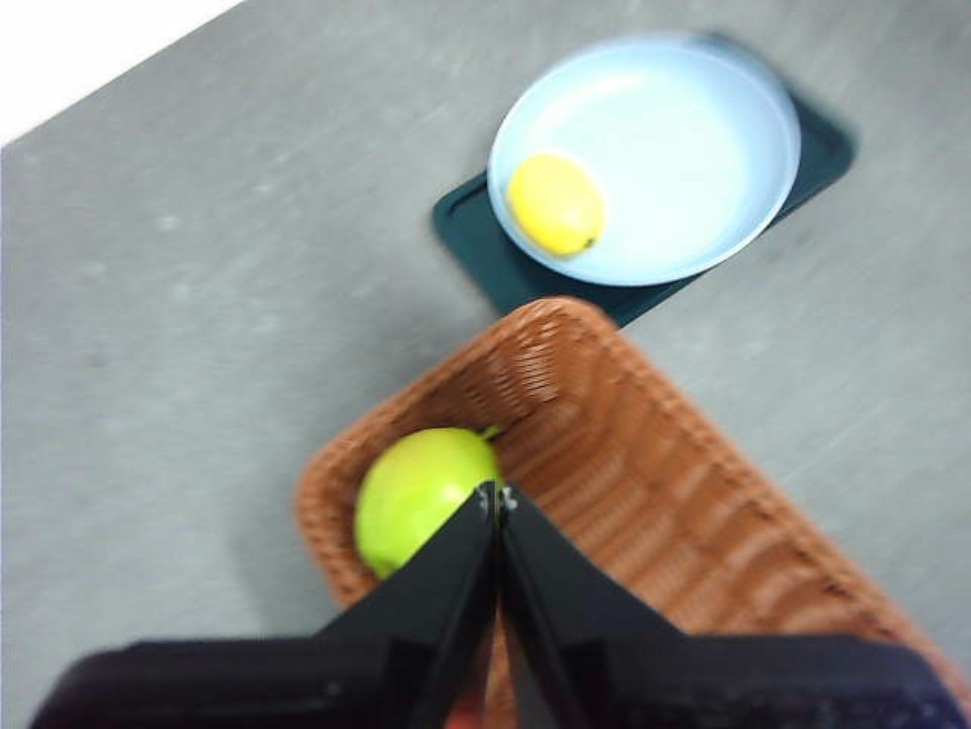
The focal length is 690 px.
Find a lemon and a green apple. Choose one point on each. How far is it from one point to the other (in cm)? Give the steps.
Lemon: pixel (554, 205), depth ≈ 44.1 cm
Green apple: pixel (413, 492), depth ≈ 33.3 cm
Offset in the image plane ≈ 18.1 cm
Depth offset = 44.1 - 33.3 = 10.8 cm
Straight-line distance = √(offset in the image plane² + depth offset²) = √(18.1² + 10.8²) = 21.1 cm
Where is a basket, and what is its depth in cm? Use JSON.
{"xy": [637, 457], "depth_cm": 39.5}
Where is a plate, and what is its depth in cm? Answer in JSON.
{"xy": [685, 151], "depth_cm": 50.9}
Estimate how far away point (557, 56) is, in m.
0.583
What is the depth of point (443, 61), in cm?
59.9
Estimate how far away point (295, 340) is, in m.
0.489
